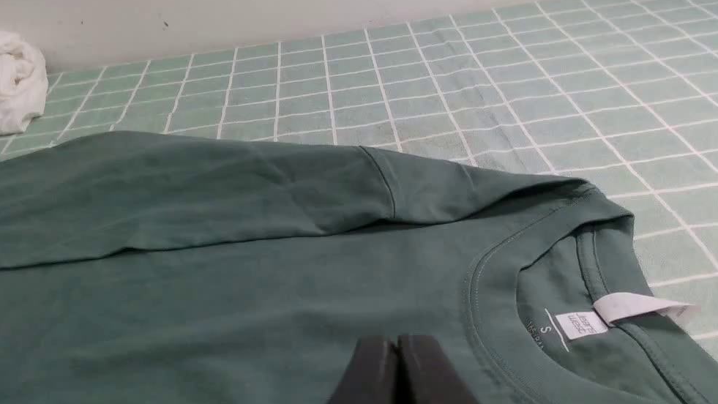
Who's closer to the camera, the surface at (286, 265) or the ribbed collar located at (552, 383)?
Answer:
the ribbed collar located at (552, 383)
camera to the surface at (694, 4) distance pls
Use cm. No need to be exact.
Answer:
70 centimeters
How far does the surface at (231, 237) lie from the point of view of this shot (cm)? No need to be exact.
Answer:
43 centimeters
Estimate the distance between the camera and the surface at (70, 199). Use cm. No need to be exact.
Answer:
49 centimeters
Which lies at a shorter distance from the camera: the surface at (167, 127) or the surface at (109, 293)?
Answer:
the surface at (109, 293)
